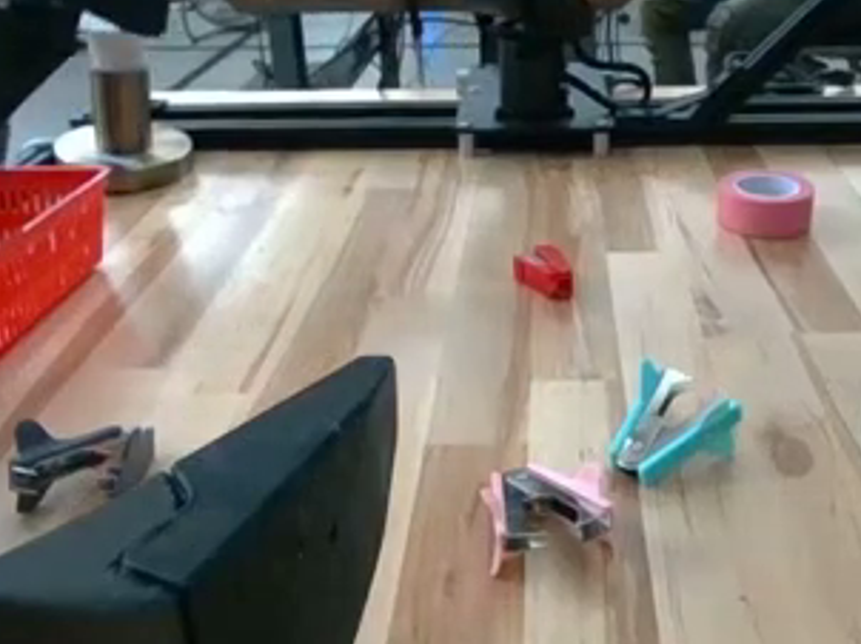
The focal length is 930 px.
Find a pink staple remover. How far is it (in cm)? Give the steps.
Pixel: (526, 494)
Opposite edges: (494, 524), (606, 498)
Size in pixels = √((606 - 494)² + (524 - 498)²) = 115 px
Actual size ≈ 4.2 cm
Depth = focal length × actual size / size in pixels = 930 × 4.2 / 115 = 34.0 cm
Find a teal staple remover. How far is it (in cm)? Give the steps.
Pixel: (651, 448)
Opposite edges: (629, 414), (730, 453)
Size in pixels = √((730 - 629)² + (453 - 414)²) = 108 px
Actual size ≈ 4.5 cm
Depth = focal length × actual size / size in pixels = 930 × 4.5 / 108 = 38.8 cm
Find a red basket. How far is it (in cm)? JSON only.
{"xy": [7, 260], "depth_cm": 45.6}
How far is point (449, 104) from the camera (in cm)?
80.1
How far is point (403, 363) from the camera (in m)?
0.457
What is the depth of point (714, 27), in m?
1.837
